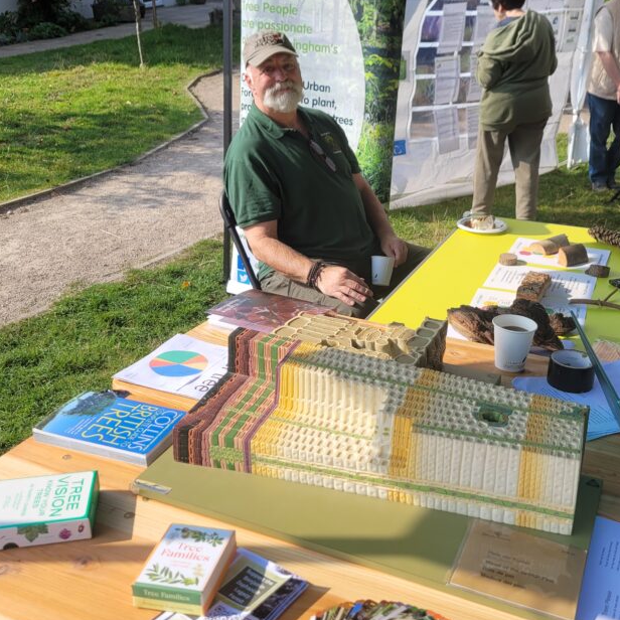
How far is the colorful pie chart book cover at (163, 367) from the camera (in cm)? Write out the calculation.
Edges: (114, 379), (227, 347)
True span: about 32.7 cm
Span in pixels = sqrt((227 - 114)^2 + (379 - 347)^2) = 117 px
Focal length: about 760 px
Distance from the camera = focal length * true span / span in pixels = 760 * 32.7 / 117 = 212.4 cm
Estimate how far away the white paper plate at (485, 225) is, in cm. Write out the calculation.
Edges: (456, 224), (507, 226)
True span: about 23.9 cm
Span in pixels = sqrt((507 - 456)^2 + (226 - 224)^2) = 51 px
Distance from the camera = focal length * true span / span in pixels = 760 * 23.9 / 51 = 356.2 cm
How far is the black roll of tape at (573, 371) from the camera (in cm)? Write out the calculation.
Edges: (547, 371), (594, 371)
True span: about 12.8 cm
Span in pixels = 594 - 547 = 47 px
Distance from the camera = focal length * true span / span in pixels = 760 * 12.8 / 47 = 207.0 cm
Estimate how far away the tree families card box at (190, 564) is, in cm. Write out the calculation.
Edges: (133, 603), (234, 531)
True span: about 21.6 cm
Span in pixels = sqrt((234 - 133)^2 + (603 - 531)^2) = 124 px
Distance from the camera = focal length * true span / span in pixels = 760 * 21.6 / 124 = 132.4 cm
